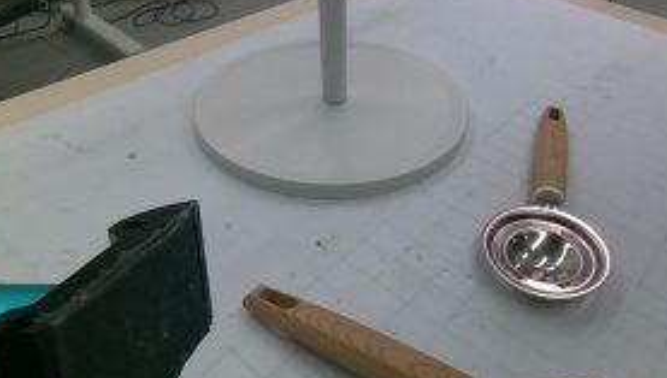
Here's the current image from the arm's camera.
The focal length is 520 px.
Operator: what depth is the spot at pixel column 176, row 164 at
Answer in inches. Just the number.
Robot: 14.6
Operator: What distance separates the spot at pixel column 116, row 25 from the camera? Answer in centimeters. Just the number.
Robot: 199.5
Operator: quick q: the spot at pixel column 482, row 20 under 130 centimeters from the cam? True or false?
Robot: true
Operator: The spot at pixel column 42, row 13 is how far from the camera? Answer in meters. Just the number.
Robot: 2.054
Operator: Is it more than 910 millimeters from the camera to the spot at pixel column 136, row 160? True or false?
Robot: false
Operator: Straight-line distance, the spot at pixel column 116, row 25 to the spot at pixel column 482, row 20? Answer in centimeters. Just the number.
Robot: 175.8
